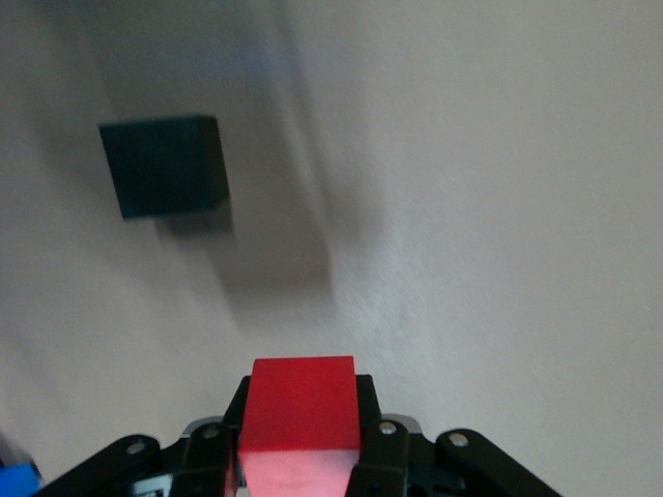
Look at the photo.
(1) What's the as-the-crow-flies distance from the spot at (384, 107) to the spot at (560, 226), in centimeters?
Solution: 10.6
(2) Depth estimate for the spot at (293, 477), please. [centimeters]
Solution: 11.5
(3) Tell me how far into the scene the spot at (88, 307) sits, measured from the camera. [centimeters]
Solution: 19.2
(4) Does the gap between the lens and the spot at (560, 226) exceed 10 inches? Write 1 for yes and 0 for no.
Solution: 0
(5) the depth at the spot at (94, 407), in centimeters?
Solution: 20.9
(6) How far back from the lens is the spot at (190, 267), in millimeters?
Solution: 190
